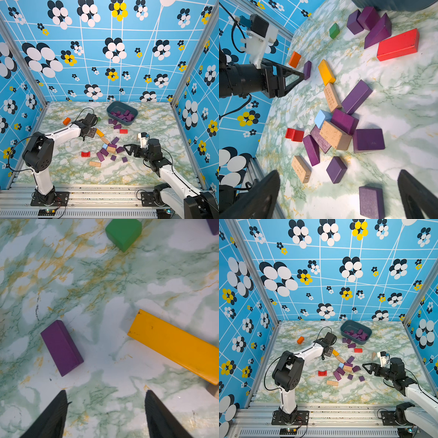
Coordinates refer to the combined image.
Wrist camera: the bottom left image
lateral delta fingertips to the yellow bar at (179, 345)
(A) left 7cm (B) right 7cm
B
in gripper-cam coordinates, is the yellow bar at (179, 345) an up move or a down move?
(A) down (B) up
B
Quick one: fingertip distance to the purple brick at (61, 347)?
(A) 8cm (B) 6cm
A
